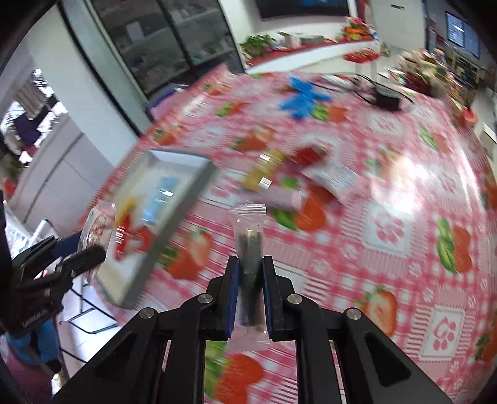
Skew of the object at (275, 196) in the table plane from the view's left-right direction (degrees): 22
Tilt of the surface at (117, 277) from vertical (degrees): 89
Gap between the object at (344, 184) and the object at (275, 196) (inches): 1.0
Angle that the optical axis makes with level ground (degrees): 53
